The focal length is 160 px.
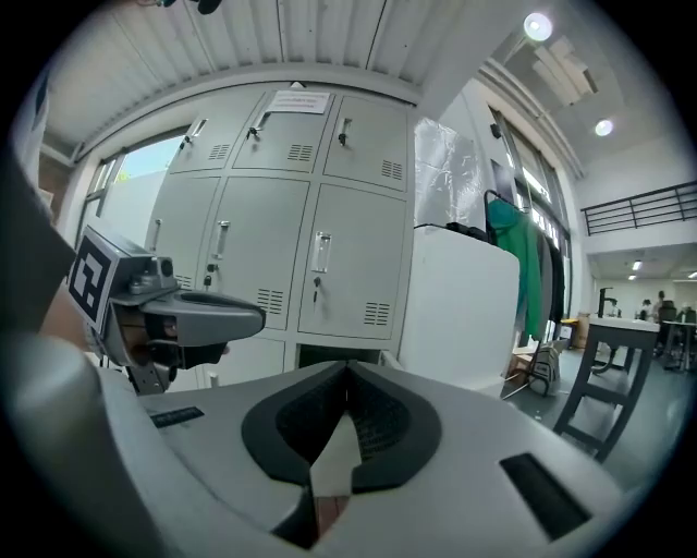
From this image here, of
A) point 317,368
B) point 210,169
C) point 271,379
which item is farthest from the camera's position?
point 210,169

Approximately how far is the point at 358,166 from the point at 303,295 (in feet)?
1.358

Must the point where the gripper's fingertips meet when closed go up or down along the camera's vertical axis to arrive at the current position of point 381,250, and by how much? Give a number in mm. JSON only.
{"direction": "up", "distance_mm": 132}

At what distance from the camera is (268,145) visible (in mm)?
401

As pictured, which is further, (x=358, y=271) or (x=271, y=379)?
(x=358, y=271)

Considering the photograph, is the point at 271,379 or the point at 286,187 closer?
the point at 271,379

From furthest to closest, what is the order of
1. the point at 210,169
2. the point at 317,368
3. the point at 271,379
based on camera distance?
the point at 210,169
the point at 317,368
the point at 271,379

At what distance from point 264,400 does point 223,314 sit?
93 millimetres

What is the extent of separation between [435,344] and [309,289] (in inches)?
14.98

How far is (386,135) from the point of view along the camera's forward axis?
0.456 meters

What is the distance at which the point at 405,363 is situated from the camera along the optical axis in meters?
0.420

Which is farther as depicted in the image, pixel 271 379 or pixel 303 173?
pixel 303 173

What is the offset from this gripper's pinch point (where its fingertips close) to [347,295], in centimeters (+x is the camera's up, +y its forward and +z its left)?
(0.7, 32.6, -0.6)

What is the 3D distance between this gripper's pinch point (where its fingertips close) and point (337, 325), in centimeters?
32.9

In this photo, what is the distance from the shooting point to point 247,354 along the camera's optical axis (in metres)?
0.389

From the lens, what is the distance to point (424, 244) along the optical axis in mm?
410

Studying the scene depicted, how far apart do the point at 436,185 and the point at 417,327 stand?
54.9 cm

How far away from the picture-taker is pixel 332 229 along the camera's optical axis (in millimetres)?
429

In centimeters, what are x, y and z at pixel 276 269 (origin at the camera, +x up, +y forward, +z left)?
(2.3, 40.6, 18.8)

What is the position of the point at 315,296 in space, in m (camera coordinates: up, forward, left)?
(-0.047, 0.412, 0.084)

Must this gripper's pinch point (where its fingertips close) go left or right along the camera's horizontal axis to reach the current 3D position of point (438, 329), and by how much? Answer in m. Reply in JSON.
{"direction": "right", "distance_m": 0.259}

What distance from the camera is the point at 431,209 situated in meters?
0.551

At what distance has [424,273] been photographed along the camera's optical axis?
0.405 metres

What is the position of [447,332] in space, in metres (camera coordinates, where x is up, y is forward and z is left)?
(-0.158, 0.421, -0.285)

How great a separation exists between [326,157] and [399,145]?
0.262m

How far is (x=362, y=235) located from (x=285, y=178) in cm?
27.7

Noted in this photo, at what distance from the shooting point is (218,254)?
0.382 metres
